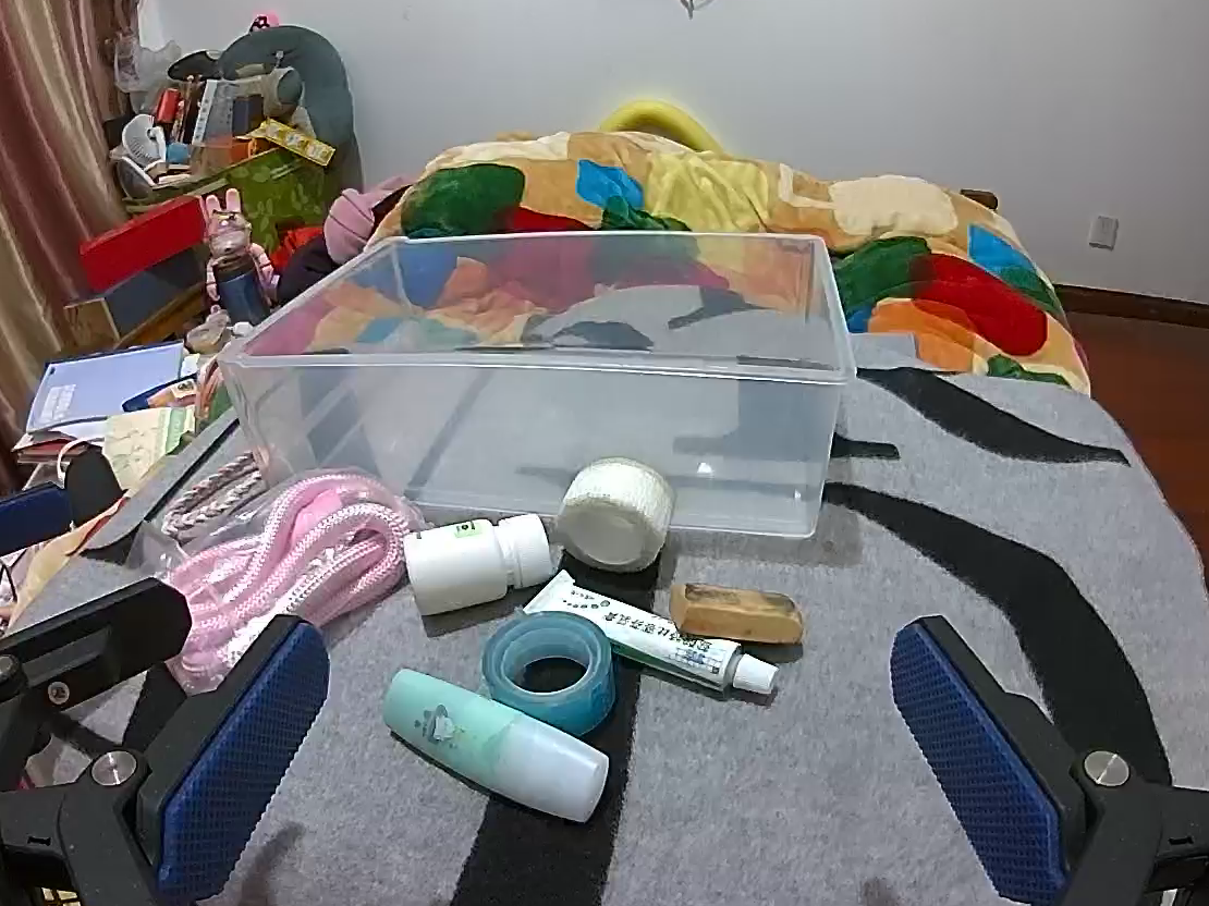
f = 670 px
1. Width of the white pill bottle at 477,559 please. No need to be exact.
29 mm, roughly.
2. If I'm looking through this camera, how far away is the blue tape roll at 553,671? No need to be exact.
I'd estimate 208 mm.
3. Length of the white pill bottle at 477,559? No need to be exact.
It's about 51 mm long.
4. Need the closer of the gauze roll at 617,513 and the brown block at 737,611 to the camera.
The brown block, it seems.
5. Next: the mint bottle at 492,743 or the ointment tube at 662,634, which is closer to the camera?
The mint bottle, by the look of it.
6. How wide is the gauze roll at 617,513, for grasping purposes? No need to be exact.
Maybe 38 mm.
